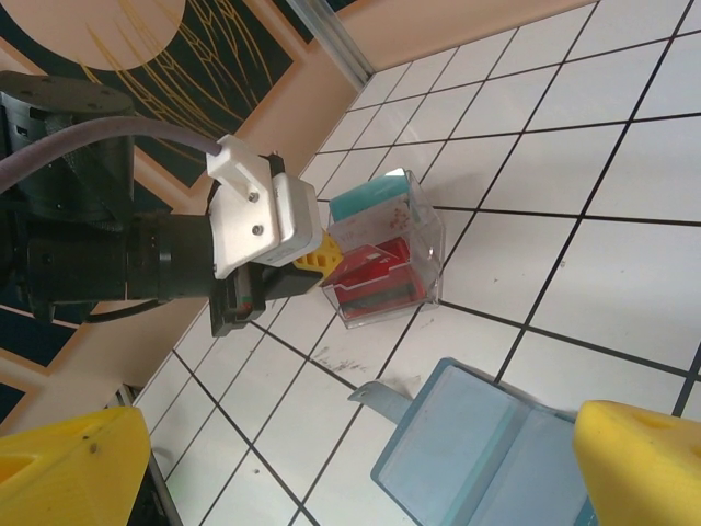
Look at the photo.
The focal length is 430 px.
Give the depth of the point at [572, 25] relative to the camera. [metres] I'd estimate 0.484 metres.
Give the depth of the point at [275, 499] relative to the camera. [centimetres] It's roughly 36.3 centimetres from the lens.
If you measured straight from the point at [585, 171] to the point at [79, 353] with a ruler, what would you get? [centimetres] About 72.3 centimetres.
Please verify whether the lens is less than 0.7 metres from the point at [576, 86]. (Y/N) Y
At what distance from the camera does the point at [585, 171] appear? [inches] Looks like 13.9 inches.
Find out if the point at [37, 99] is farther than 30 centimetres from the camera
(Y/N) N
